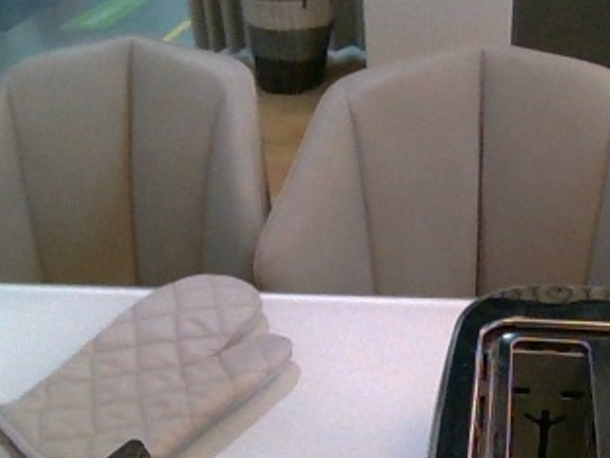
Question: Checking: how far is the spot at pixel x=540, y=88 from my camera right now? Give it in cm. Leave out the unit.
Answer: 86.2

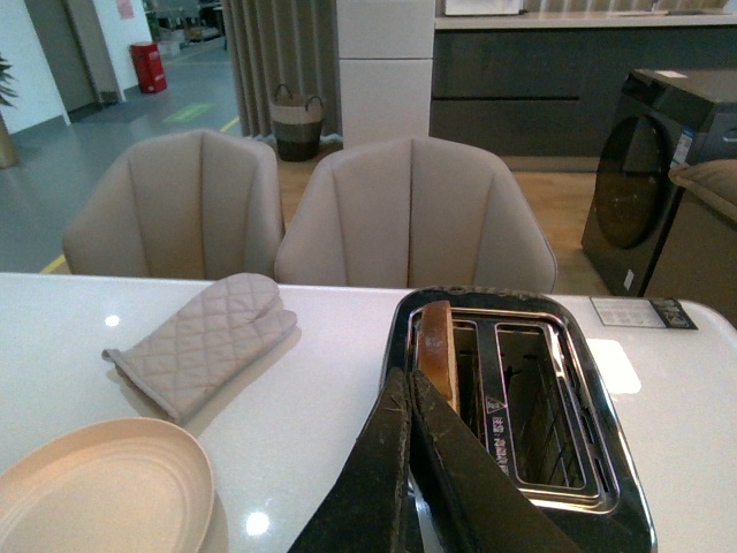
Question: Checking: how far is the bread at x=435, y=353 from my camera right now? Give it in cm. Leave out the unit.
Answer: 29.9

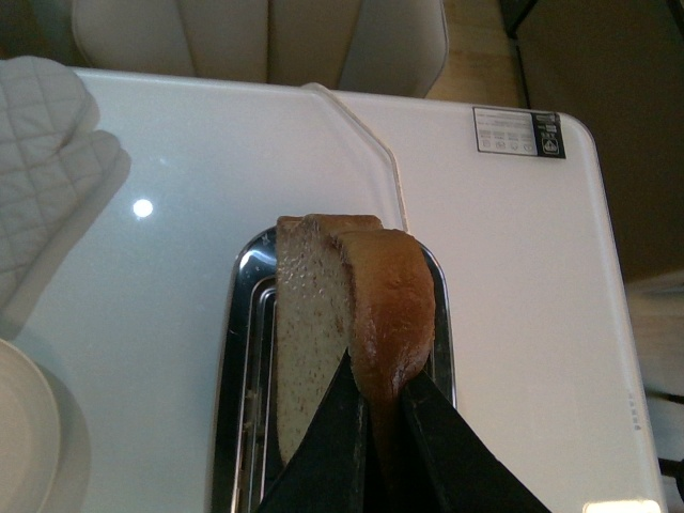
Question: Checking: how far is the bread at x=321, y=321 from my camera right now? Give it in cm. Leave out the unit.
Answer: 12.3

